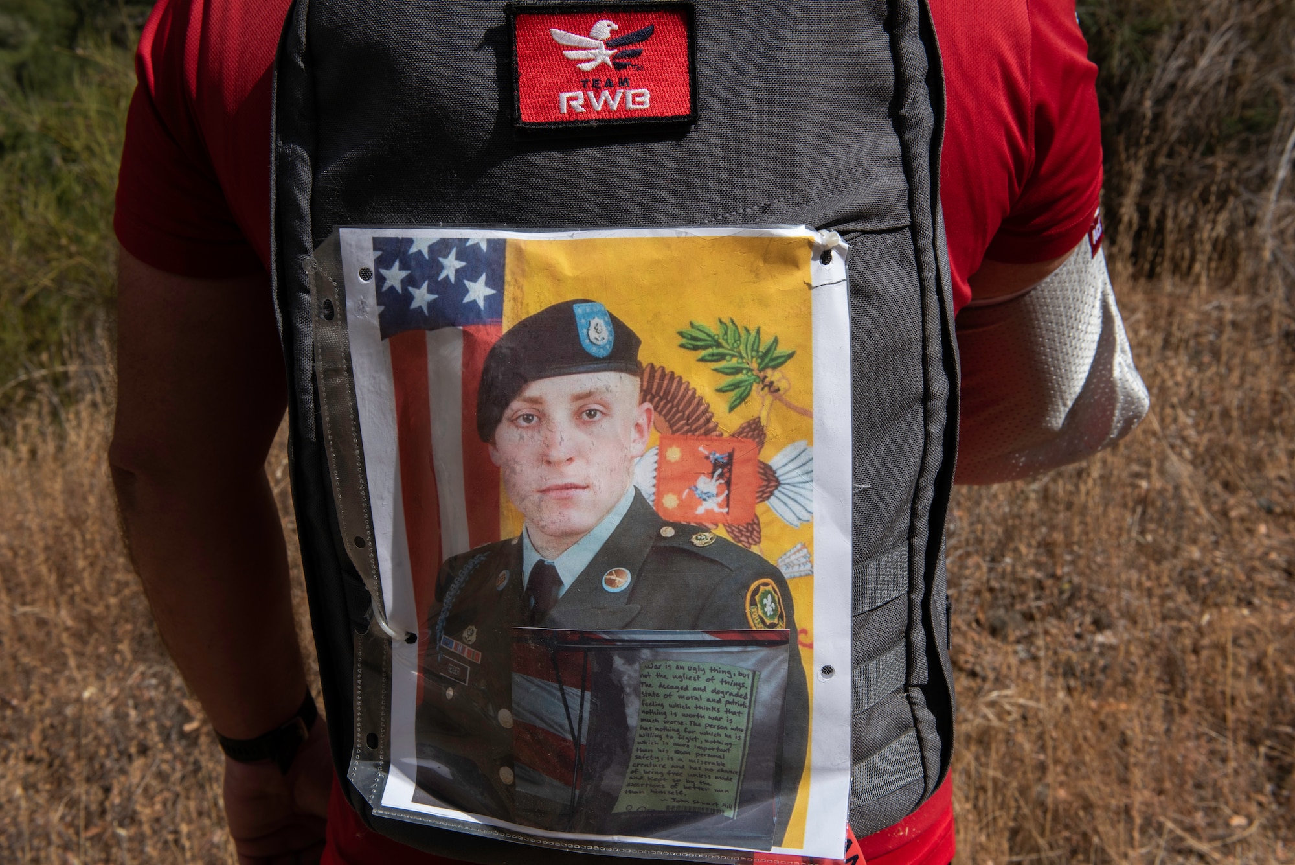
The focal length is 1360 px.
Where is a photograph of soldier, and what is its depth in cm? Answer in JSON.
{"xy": [574, 553], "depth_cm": 57.0}
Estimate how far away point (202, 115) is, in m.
0.62
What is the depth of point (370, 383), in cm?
58.3
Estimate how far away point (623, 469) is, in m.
0.57
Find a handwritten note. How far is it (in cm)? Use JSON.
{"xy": [689, 738], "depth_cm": 58.1}
